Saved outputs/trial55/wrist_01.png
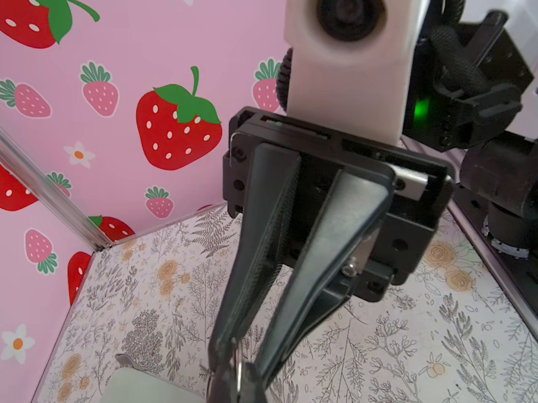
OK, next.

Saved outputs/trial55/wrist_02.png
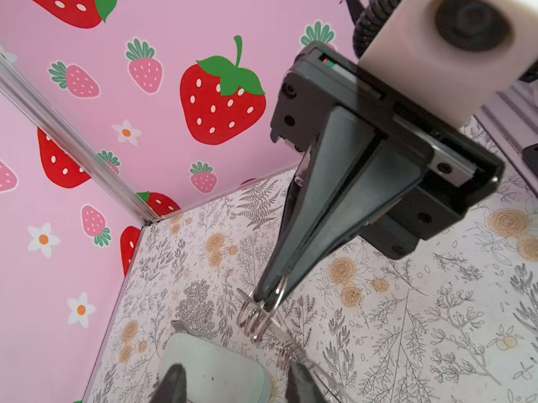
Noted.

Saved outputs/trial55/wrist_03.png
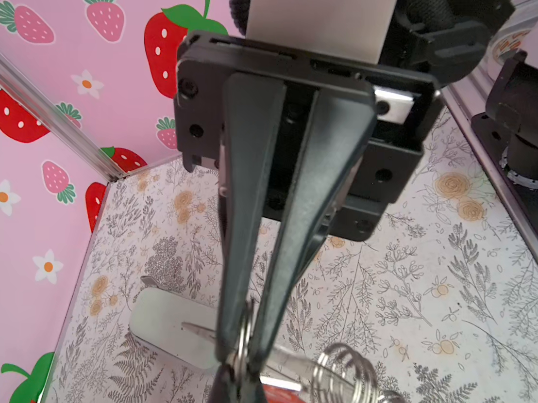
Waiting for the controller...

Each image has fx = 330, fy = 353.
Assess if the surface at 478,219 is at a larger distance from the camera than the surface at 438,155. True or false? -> False
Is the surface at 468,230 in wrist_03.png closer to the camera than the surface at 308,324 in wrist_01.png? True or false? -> False
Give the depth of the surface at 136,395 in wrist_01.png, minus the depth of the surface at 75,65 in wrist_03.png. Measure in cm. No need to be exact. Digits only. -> -19
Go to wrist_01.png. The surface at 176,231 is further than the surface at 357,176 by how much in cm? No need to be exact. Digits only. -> 56
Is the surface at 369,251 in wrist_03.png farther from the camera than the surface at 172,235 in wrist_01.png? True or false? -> False
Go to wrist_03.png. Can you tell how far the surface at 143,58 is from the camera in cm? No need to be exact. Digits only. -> 60
